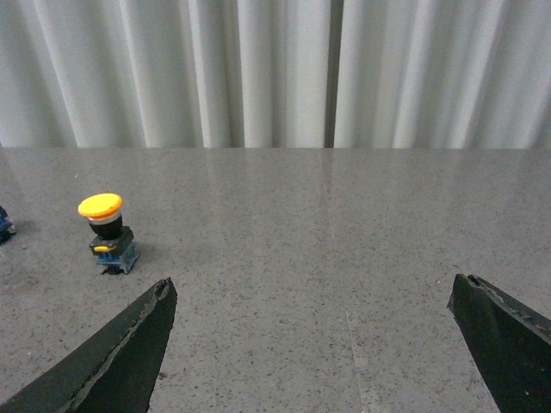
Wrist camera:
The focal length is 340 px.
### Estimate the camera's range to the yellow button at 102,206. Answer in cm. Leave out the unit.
31.7

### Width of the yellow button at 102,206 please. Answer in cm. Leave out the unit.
3.8

